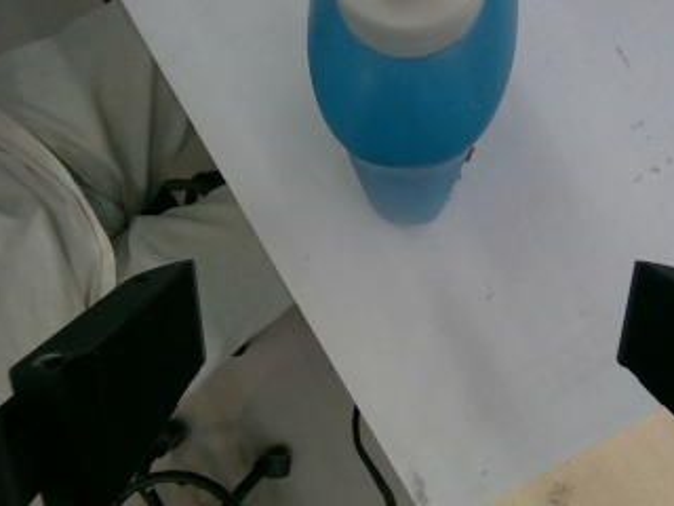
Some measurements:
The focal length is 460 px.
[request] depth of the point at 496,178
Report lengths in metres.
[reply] About 0.262 m.
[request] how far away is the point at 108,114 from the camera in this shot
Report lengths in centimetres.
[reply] About 45.8 cm.
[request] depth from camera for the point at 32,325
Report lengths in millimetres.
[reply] About 367 mm.
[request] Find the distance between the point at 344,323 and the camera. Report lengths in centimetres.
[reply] About 27.6 cm.
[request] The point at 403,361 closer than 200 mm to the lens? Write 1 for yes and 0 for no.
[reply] 0
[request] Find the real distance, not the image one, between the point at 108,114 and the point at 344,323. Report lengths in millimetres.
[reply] About 339 mm.
